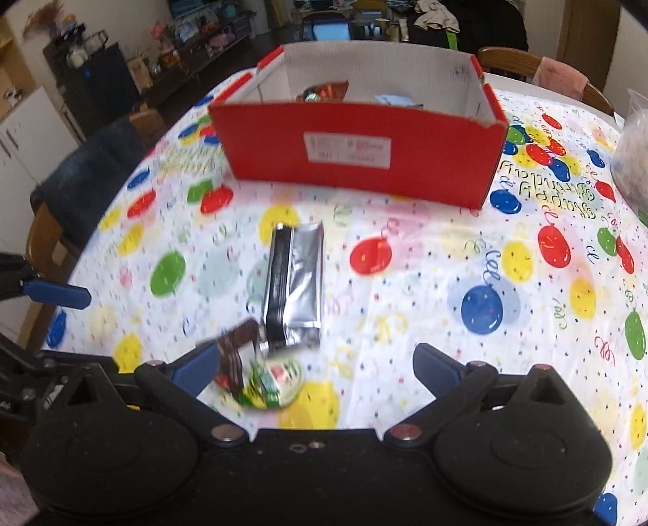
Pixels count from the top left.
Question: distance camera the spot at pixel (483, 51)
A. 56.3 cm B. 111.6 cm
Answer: A.

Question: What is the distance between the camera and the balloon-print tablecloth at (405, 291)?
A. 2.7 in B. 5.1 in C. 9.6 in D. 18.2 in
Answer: C.

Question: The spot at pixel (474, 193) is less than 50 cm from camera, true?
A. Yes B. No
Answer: A.

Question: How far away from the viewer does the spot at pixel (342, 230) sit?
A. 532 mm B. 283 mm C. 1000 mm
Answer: B.

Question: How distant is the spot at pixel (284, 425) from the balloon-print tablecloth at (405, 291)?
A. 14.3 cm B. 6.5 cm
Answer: A.

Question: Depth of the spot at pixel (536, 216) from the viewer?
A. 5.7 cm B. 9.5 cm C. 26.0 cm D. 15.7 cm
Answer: C.

